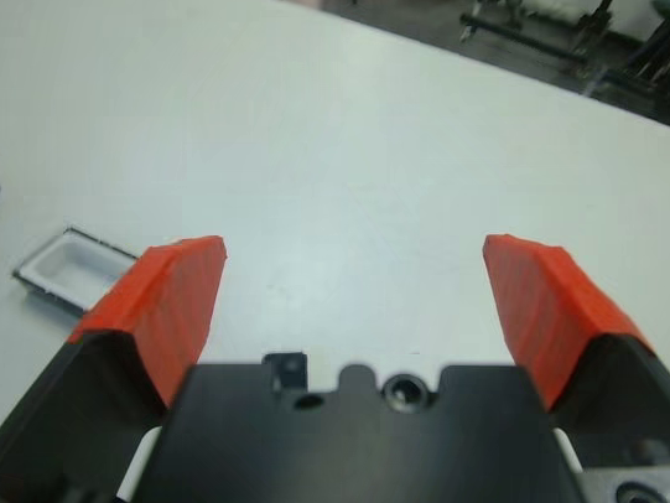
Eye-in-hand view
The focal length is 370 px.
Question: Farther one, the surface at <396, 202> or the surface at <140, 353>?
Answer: The surface at <396, 202>

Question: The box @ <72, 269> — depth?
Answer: About 0.268 metres

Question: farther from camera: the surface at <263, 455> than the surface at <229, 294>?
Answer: Nope

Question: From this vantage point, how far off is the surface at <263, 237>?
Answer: About 0.305 metres

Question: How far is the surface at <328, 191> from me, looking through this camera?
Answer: About 0.349 metres

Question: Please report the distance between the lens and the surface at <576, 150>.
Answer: About 0.428 metres

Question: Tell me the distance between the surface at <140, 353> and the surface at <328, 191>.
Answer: About 0.288 metres

